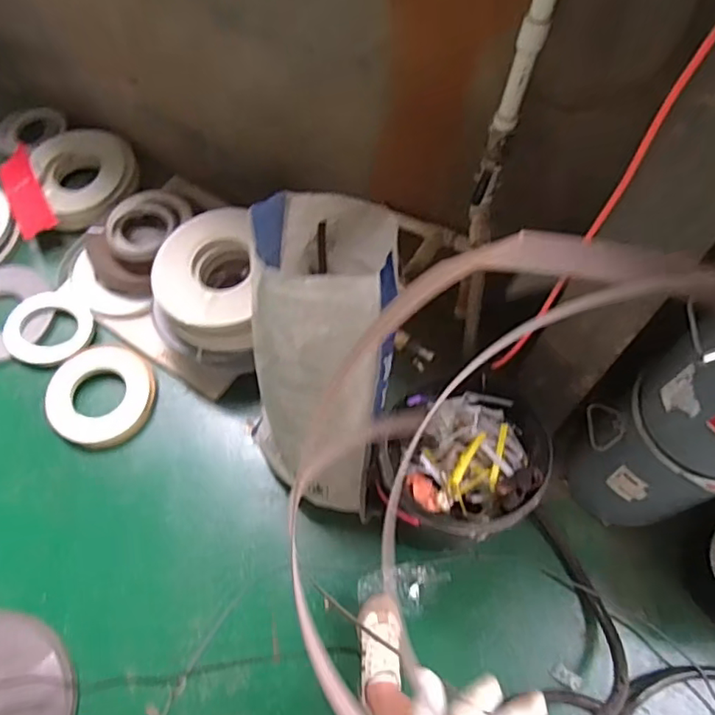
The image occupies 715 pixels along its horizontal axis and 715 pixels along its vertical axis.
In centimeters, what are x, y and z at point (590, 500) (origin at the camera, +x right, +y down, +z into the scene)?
(56.6, 36.9, 140.7)

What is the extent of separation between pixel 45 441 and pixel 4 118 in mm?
1271

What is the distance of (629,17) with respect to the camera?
3.159ft

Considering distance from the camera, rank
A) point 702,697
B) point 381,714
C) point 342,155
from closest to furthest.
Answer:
1. point 381,714
2. point 702,697
3. point 342,155

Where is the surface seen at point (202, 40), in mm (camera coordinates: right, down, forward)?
(-400, -764, 1545)

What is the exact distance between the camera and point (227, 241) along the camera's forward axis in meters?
1.53

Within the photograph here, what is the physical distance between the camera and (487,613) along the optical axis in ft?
4.18

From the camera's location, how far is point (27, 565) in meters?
1.32

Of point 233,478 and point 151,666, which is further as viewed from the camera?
point 233,478

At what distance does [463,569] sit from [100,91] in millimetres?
1768

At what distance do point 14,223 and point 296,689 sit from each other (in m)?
1.68

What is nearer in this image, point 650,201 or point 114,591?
point 650,201

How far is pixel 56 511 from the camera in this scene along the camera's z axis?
1395 millimetres

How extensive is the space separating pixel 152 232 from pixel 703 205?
1.47m

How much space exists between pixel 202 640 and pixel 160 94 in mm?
1523

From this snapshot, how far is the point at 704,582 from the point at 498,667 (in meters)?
0.53

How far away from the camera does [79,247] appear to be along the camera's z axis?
5.779 feet

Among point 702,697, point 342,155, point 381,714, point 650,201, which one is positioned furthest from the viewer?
point 342,155

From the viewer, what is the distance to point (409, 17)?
121.3 centimetres

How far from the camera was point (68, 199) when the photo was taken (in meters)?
1.95

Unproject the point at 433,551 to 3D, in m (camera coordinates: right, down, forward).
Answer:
(0.177, 0.478, 1.313)

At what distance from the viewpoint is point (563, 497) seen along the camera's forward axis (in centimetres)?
142.9

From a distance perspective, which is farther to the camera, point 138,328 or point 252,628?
point 138,328
